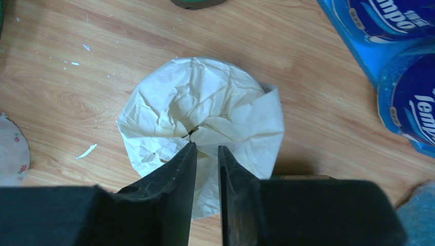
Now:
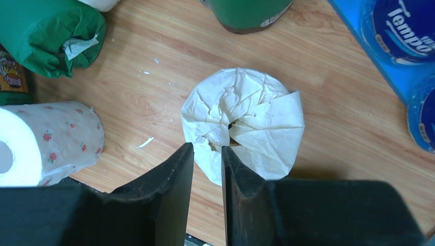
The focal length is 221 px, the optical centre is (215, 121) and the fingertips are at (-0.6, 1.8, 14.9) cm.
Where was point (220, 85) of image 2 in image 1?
[171, 82]
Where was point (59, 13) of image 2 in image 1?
out of view
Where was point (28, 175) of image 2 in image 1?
out of view
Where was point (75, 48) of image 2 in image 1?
out of view
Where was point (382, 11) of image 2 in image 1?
out of view
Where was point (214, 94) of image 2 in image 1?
[163, 96]
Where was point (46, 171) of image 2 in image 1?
out of view
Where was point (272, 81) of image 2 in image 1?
[239, 74]
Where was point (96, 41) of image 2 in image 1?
out of view
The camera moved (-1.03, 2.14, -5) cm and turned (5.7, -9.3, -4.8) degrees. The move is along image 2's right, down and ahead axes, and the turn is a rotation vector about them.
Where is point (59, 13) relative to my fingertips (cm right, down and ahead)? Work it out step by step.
In image 1: out of view, so can't triangulate
Depth ≈ 23.9 cm
Right of the camera ≈ -17.1 cm
Down from the camera ≈ -11.9 cm
From the fingertips = (right, down, depth) - fingertips = (-17.1, -11.9, 23.9) - (-0.6, 1.8, 14.9) = (-16.5, -13.7, 9.0) cm
Between the fingers? no
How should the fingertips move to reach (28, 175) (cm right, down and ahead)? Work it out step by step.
In image 1: out of view, so can't triangulate
Depth ≈ 23.9 cm
Right of the camera ≈ -20.4 cm
Down from the camera ≈ 5.9 cm
From the fingertips = (right, down, depth) - fingertips = (-20.4, 5.9, 23.9) - (-0.6, 1.8, 14.9) = (-19.8, 4.1, 9.0) cm
Between the fingers? no
